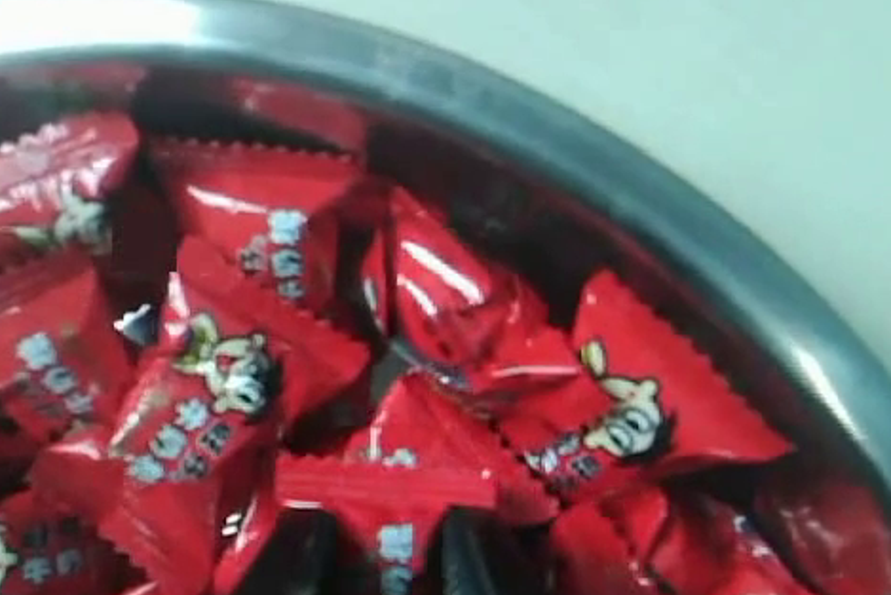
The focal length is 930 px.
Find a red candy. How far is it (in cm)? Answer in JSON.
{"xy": [265, 204], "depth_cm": 12.7}
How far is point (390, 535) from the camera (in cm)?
10.4
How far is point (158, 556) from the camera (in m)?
0.13
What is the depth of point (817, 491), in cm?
11.6
